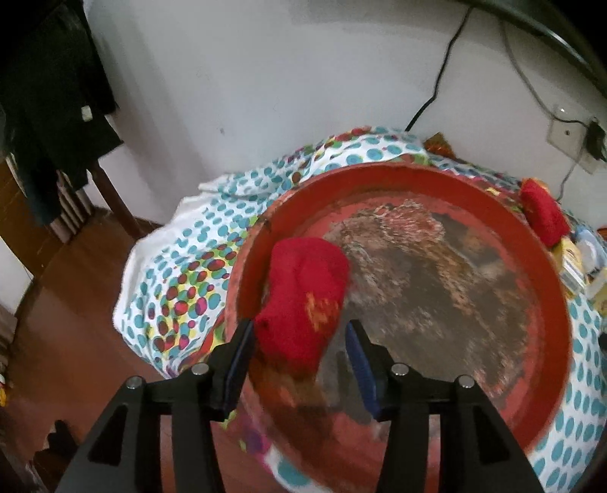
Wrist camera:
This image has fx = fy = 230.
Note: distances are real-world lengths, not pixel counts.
1. What distance is there between the spot at pixel x=239, y=301 and the spot at pixel x=183, y=120?
0.65 meters.
2. Compute the depth of the spot at pixel x=183, y=120 in camera coordinates.
0.53 meters.
3. The spot at pixel x=459, y=289 and the spot at pixel x=241, y=152: how much farther off is the second one?
0.38 meters.
4. What depth does the camera see the spot at pixel x=139, y=325 at?
0.32 meters.
5. I'm wondering how far the spot at pixel x=172, y=201 is from the spot at pixel x=208, y=214.
0.51 meters.
6. is the spot at pixel x=208, y=214 more distant from the lens than the spot at pixel x=239, y=301
Yes.
7. The spot at pixel x=139, y=325 and the spot at pixel x=241, y=152: distance?
0.48 meters.
